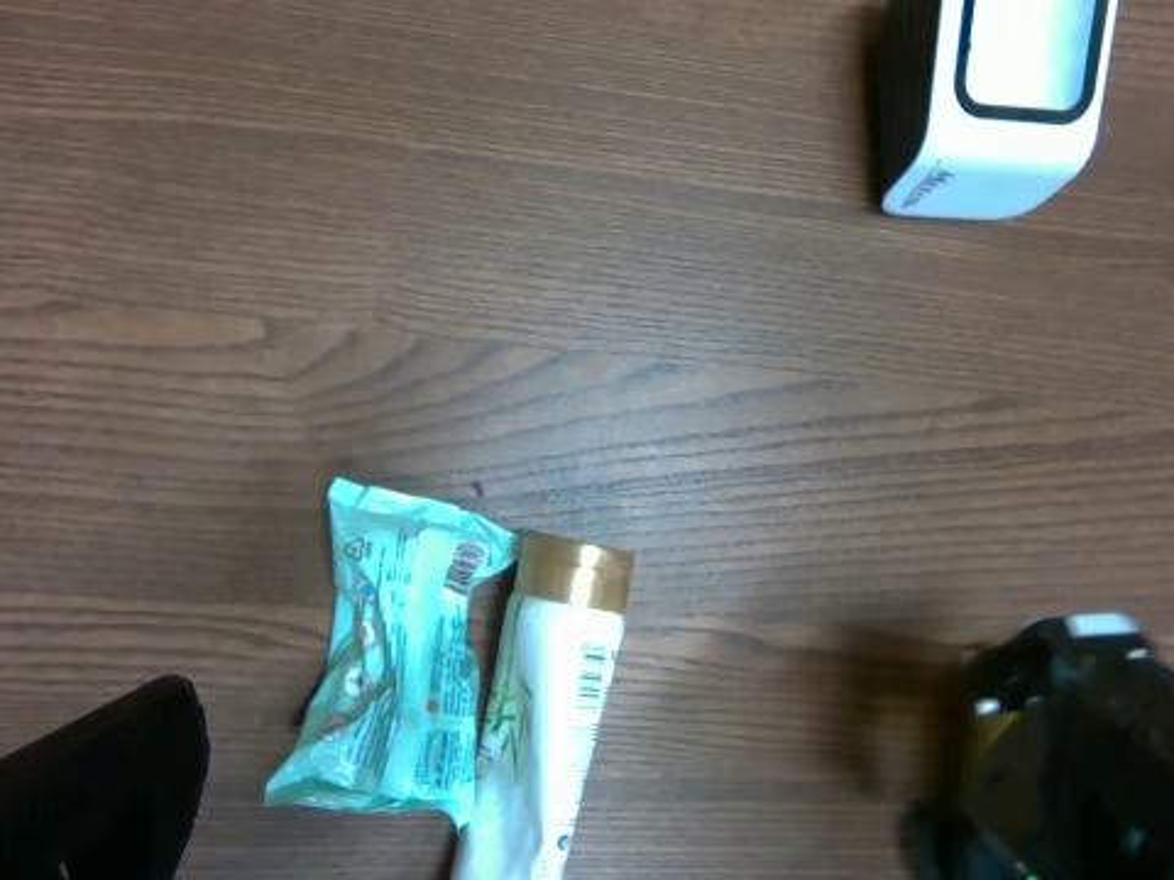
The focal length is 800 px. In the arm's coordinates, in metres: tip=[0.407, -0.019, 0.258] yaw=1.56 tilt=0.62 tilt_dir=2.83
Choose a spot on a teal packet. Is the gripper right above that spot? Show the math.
Teal packet: pixel (380, 759)
Going straight down, the gripper lands at: (484, 598)
Offset right in the picture ≈ -0.039 m
Offset up in the picture ≈ -0.059 m
Picture right, in the arm's axes = (cos(yaw), sin(yaw)) = (cos(1.56), sin(1.56)) = (0.011, 1.000)
Picture up, in the arm's axes = (-sin(yaw), cos(yaw)) = (-1.000, 0.011)
Move = offset right × picture right + offset up × picture up = -0.039 × (0.011, 1.000) + (-0.059) × (-1.000, 0.011) = (0.059, -0.040) m
Goal = tip + move = (0.407, -0.019) + (0.059, -0.040) = (0.466, -0.059) m
Distance to move = √(0.059² + (-0.040)²) = 0.071 m
Lined up (within 0.02 m)? 0.071 ≥ 0.02, so no
